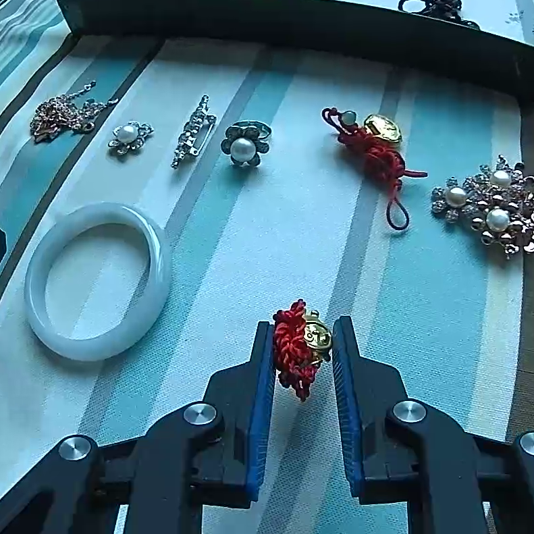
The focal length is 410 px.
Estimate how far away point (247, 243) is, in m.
0.16
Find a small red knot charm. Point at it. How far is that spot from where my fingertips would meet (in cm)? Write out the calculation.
Where the fingertips would meet: pixel (307, 344), depth ≈ 12.9 cm
Small red knot charm: pixel (301, 338), depth ≈ 11.7 cm
Forward = object depth − fingertip depth = 11.7 − 12.9 = -1.2 cm
Right of the fingertips ≈ -0.2 cm
Down from the fingertips ≈ -0.5 cm
Distance = √(forward² + right² + down²) = √((-1.2)² + (-0.2)² + (-0.5)²) = 1.3 cm
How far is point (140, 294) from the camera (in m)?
0.15
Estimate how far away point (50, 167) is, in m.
0.19
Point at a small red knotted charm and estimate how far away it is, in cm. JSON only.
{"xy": [384, 165], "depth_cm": 17.2}
